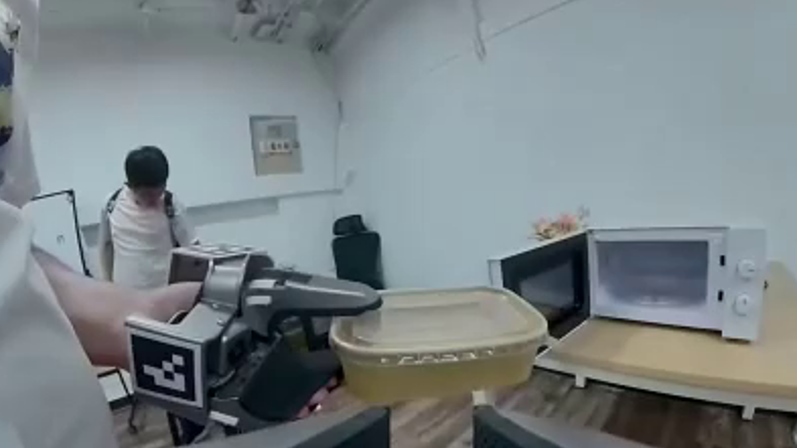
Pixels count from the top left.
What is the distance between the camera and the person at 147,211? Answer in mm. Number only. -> 1014
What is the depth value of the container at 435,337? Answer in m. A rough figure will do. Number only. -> 0.22
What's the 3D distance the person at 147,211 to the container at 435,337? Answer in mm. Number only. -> 1452
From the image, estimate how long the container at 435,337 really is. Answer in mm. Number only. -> 154
